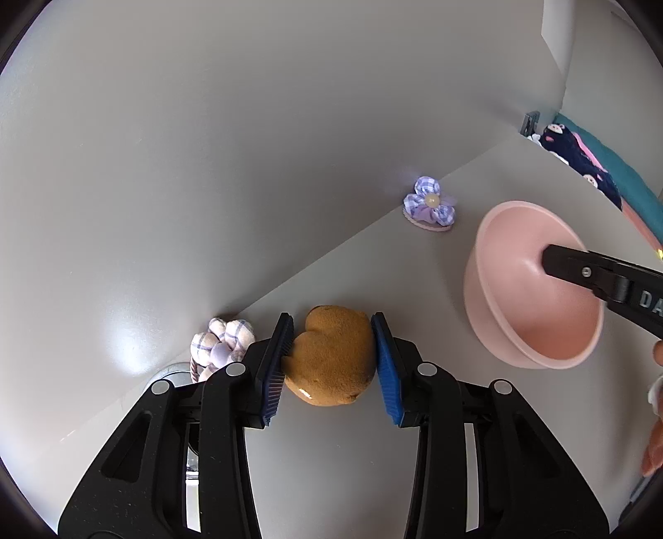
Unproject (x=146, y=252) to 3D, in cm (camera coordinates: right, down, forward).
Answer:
(-7.4, -0.5, 8.3)

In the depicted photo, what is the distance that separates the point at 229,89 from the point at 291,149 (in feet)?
0.13

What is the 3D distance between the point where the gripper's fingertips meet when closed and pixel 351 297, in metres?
0.03

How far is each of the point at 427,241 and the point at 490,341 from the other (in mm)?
90

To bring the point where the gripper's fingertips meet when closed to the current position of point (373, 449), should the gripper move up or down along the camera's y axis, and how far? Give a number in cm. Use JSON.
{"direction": "down", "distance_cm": 5.1}

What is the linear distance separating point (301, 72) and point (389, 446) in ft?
0.55

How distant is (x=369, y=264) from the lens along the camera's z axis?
0.16 meters

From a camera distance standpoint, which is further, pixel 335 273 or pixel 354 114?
pixel 335 273

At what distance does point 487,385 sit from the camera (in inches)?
4.35

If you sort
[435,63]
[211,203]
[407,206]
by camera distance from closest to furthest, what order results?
[211,203] < [435,63] < [407,206]

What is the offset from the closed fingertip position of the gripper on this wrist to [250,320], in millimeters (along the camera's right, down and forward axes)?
(-47, -3, 8)

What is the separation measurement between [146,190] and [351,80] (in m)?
0.10

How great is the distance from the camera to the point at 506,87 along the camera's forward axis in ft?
0.67

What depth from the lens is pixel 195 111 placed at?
0.214ft

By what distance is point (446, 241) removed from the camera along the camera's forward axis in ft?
0.57

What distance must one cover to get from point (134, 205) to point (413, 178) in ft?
0.61

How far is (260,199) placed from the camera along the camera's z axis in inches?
4.26

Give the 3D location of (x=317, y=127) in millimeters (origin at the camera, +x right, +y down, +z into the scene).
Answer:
(-7, -62, 103)

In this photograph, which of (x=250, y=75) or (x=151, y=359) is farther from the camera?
(x=151, y=359)

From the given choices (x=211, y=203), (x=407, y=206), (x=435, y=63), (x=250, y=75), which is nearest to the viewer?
(x=250, y=75)

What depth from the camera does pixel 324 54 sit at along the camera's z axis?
7.8cm

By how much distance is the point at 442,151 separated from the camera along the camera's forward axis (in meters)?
0.19

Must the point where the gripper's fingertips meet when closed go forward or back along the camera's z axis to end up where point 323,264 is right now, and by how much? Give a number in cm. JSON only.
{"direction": "forward", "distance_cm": 3.2}

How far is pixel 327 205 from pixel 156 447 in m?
0.13

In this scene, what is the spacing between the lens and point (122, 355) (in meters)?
0.09

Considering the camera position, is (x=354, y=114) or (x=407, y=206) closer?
(x=354, y=114)

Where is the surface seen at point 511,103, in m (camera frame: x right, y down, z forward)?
(0.259, -0.235, 0.245)
